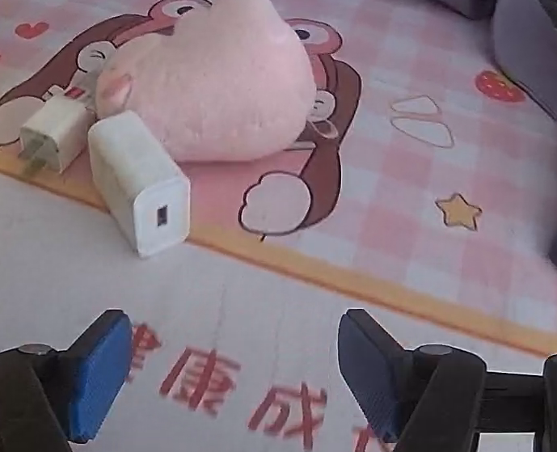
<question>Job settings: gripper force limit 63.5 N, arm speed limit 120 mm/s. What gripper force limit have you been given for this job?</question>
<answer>My gripper force limit is 63.5 N.</answer>
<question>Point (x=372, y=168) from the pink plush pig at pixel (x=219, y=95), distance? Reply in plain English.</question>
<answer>~10.1 cm</answer>
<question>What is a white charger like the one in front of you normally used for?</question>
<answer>It is used to charge electronic devices from a wall outlet.</answer>
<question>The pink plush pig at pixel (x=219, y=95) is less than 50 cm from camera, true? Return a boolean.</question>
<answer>True</answer>
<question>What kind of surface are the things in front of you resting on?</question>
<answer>A printed cartoon mat or cloth</answer>
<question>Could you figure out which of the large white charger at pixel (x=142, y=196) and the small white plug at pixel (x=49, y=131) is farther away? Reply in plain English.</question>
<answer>The small white plug sits farther back.</answer>
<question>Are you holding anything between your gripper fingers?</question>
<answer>No, nothing is held.</answer>
